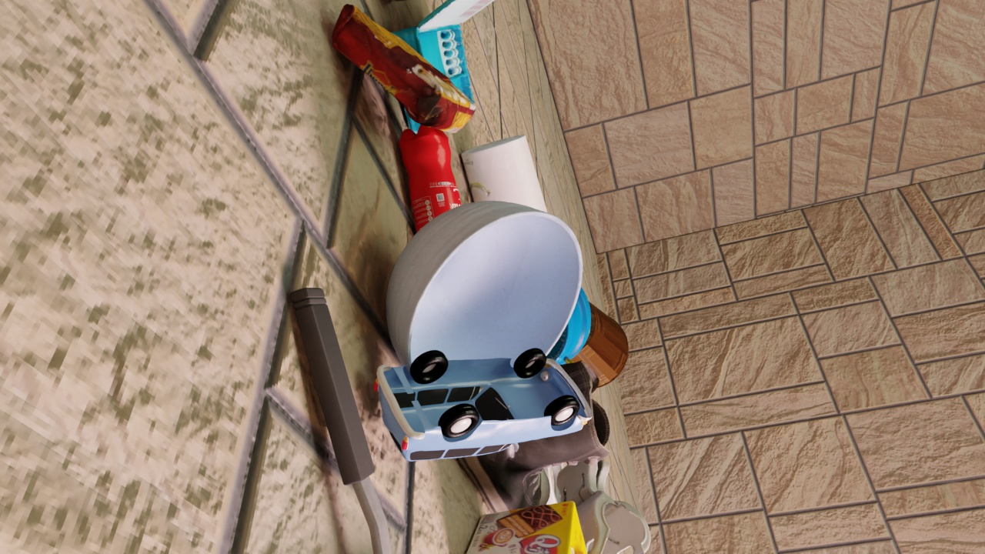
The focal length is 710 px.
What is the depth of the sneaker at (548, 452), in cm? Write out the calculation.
Edge pixels: (475, 483), (591, 372)
Actual size across the view: about 14.4 cm
Size in the image = sqrt((591 - 475)^2 + (483 - 372)^2) = 161 px
Distance from the camera = focal length * actual size / size in the image = 710 * 14.4 / 161 = 63.5 cm
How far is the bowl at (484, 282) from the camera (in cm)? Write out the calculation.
Edge pixels: (387, 284), (581, 284)
Actual size across the view: about 13.6 cm
Size in the image = 581 - 387 = 194 px
Distance from the camera = focal length * actual size / size in the image = 710 * 13.6 / 194 = 49.8 cm
